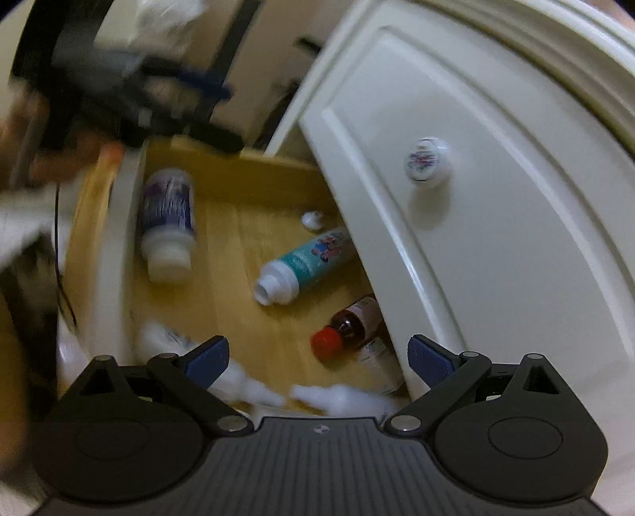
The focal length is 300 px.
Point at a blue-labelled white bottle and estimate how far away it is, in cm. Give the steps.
Location: (301, 267)
Endpoints: (293, 249), (311, 283)
Size in the image = sqrt((311 - 293)^2 + (283 - 249)^2) = 38 px
Physical size: about 4.2 cm
Depth = focal length * physical size / size in the image = 300 * 4.2 / 38 = 33.2 cm
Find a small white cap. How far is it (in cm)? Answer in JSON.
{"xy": [168, 260], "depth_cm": 23.7}
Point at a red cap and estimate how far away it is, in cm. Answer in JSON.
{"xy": [327, 343], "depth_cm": 29.1}
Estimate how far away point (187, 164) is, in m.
0.289
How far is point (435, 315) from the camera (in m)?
0.157
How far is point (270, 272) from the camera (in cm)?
29.9
